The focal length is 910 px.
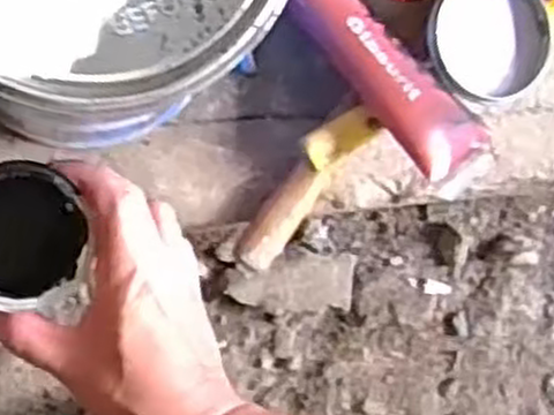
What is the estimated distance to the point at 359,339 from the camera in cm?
63.7

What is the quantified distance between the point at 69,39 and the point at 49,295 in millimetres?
152

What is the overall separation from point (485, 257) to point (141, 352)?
30.9 centimetres

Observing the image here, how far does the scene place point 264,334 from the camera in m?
0.618

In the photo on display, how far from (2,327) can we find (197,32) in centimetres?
18.8

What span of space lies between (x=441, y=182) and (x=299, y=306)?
5.50 inches

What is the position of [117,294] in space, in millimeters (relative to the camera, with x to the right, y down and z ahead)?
(-77, 42, 434)

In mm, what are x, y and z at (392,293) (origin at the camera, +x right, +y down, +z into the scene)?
(79, 59, 634)

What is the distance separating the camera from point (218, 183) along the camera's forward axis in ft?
1.849

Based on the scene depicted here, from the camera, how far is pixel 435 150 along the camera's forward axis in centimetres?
53.0

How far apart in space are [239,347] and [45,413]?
0.137 m

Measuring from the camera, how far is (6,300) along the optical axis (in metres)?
0.437

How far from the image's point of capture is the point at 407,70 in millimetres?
533

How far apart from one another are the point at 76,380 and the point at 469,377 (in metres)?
0.332

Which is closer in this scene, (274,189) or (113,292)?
(113,292)

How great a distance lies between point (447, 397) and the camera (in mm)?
667

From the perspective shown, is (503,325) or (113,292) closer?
(113,292)

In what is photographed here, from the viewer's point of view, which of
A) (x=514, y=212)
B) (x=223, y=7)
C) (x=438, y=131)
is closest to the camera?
(x=223, y=7)

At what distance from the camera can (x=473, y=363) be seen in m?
0.669

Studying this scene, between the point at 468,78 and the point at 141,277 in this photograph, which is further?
the point at 468,78

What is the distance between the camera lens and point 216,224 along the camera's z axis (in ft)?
1.885

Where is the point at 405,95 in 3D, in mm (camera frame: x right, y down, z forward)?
(74, -65, 531)

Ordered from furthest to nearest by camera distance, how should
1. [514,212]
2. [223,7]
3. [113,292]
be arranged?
1. [514,212]
2. [113,292]
3. [223,7]
